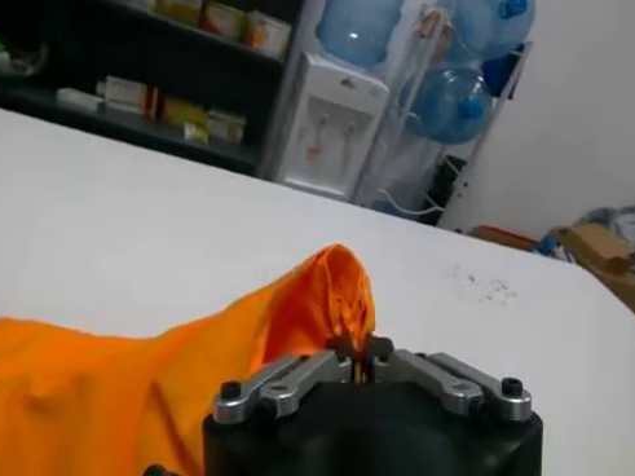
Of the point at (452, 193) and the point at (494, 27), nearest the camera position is the point at (494, 27).
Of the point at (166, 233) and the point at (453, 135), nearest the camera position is the point at (166, 233).
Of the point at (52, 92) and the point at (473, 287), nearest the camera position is the point at (473, 287).
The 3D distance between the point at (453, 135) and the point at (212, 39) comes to 0.89 metres.
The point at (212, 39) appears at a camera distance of 1.43 metres.
